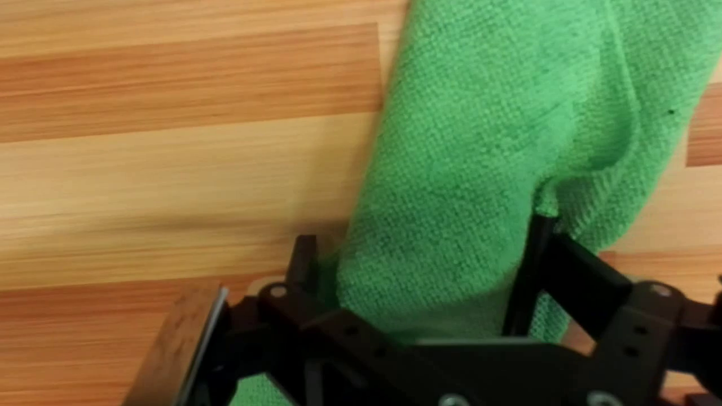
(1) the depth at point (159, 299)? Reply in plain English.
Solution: It's about 18.8 centimetres away.
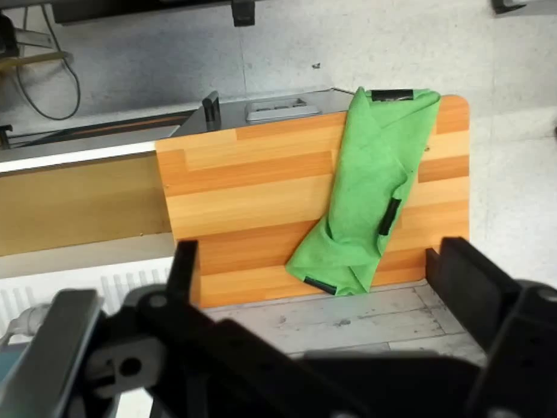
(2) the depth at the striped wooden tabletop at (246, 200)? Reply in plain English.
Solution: It's about 60.0 centimetres away.
